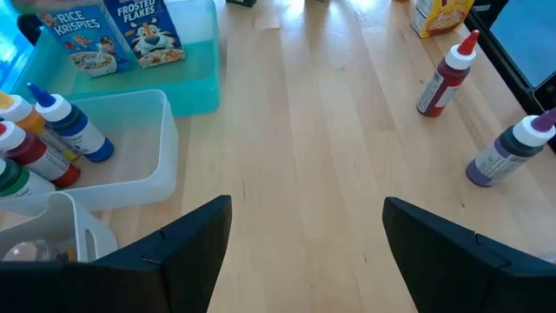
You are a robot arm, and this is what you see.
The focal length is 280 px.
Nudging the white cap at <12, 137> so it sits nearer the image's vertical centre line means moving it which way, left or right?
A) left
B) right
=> B) right
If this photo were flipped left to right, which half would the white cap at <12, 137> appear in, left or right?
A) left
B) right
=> B) right
